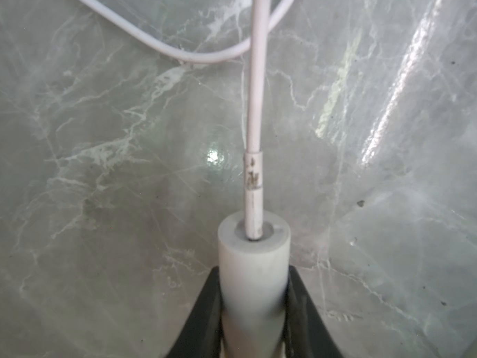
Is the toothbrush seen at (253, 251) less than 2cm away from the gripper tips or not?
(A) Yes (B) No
(B) No
